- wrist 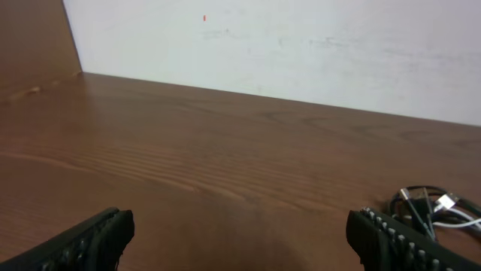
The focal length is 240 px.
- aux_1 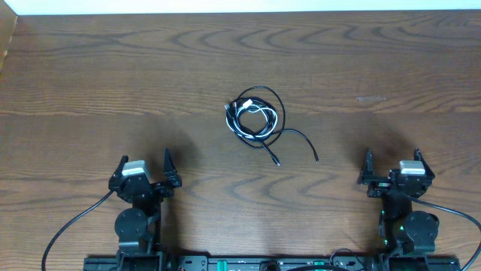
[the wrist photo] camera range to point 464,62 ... 0.507 metres
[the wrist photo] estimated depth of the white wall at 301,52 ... 0.549 metres
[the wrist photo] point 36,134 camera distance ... 0.417 metres
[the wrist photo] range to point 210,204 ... 0.312 metres
